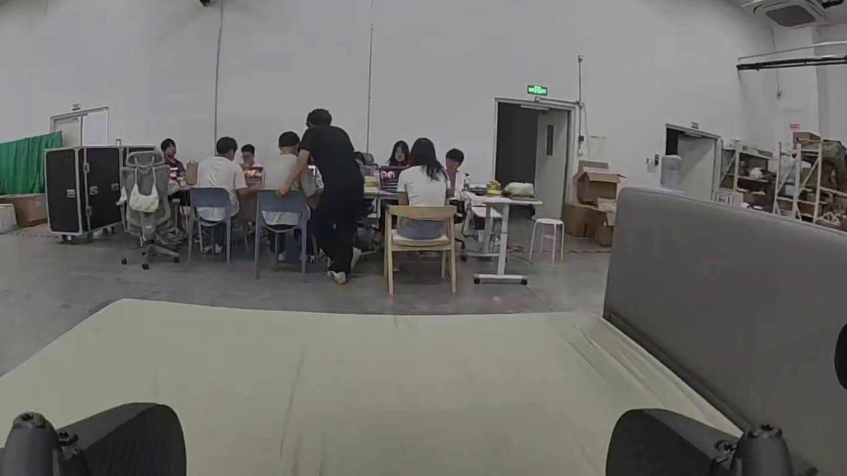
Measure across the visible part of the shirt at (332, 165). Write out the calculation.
Real span: about 55.0 cm
Opposite edges: (319, 126), (340, 190)
Apparent span = sqrt((340 - 319)^2 + (190 - 126)^2) = 67 px
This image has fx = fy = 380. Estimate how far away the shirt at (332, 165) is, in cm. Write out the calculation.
Distance from the camera = focal length * real span / apparent span = 380 * 55.0 / 67 = 311.9 cm
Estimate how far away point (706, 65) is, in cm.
585.9
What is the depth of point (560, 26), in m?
5.642
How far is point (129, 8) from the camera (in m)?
4.996
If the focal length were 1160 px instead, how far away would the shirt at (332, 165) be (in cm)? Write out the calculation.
Distance from the camera = focal length * real span / apparent span = 1160 * 55.0 / 67 = 952.2 cm
